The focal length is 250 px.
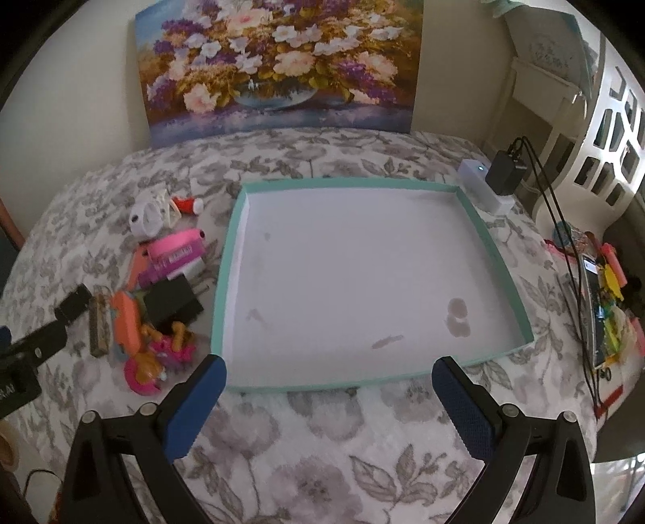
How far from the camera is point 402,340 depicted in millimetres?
213

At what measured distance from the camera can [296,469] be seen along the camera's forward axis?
0.154 m

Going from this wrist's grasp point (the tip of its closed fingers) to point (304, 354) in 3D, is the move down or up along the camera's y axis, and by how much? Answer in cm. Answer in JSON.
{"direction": "down", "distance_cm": 2.4}

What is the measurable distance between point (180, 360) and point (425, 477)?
0.765 ft

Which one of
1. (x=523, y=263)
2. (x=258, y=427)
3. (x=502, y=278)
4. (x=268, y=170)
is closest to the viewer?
(x=258, y=427)

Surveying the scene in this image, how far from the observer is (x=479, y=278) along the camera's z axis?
250 millimetres

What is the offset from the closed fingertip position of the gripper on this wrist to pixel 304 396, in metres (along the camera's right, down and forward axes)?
(-0.019, 0.056, 0.059)

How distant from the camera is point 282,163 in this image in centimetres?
35.8

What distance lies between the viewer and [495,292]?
24.0cm

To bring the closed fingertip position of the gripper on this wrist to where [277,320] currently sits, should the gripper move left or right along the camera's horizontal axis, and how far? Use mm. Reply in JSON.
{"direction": "left", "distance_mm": 46}

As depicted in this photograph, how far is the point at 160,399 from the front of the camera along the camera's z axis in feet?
0.575

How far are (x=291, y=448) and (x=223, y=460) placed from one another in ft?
0.196

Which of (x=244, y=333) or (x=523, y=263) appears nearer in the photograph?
(x=244, y=333)

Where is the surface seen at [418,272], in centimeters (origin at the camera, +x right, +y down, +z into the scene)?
(9.7, -1.3, 25.1)

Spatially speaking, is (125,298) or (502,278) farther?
(502,278)

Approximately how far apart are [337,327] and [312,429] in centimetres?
9.2

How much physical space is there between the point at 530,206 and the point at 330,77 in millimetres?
500

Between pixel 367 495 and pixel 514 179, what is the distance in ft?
1.427

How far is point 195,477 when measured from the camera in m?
0.140

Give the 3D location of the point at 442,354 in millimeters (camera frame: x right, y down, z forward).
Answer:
(107, 65, 206)

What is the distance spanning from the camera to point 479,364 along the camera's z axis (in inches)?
7.93

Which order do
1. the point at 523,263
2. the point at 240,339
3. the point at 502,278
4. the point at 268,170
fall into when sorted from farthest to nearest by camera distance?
the point at 268,170 → the point at 523,263 → the point at 502,278 → the point at 240,339

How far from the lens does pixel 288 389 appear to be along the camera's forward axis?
175 mm

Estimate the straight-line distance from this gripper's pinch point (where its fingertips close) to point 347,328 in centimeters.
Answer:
9.1

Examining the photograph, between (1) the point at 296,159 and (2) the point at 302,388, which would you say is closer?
(2) the point at 302,388

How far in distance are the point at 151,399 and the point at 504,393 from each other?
0.344 metres

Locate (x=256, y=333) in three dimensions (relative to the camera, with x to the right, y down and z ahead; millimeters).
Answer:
(-63, 44, 214)
